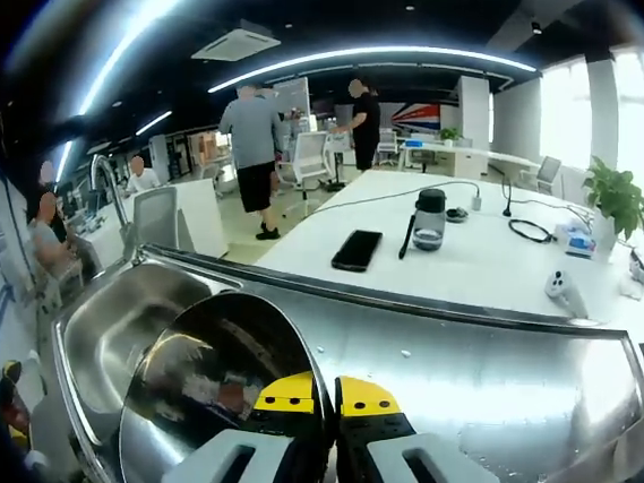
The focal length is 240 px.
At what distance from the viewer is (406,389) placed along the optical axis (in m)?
0.188

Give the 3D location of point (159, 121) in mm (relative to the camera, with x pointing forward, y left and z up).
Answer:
(4129, 3827, 2878)

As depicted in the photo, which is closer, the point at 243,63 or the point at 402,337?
the point at 402,337

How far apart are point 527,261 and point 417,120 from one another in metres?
5.668

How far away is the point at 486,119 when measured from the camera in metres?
3.872

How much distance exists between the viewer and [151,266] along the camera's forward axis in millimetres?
511

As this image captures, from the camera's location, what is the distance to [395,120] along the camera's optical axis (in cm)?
503.9

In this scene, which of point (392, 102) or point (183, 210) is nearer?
point (183, 210)

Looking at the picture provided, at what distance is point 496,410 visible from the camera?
13.8 cm

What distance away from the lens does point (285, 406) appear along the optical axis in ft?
0.239

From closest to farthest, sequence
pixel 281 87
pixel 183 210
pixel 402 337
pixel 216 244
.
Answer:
pixel 402 337 → pixel 183 210 → pixel 216 244 → pixel 281 87

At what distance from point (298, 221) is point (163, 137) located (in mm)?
4412

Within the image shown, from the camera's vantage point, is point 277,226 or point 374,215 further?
point 277,226

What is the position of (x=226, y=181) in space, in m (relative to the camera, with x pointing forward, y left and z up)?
(4.654, 1.995, 1.279)

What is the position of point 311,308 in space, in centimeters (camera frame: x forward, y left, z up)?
(31.5, 1.4, -9.0)

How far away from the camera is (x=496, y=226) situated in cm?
58.1

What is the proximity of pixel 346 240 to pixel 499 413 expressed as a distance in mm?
469

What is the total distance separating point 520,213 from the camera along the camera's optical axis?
0.666m

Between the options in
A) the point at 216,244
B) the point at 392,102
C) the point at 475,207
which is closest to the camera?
the point at 475,207

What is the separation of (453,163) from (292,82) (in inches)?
124.36

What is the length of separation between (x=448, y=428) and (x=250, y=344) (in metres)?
0.187

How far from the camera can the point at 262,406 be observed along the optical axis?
0.073 metres

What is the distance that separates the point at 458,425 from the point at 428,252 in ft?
1.307
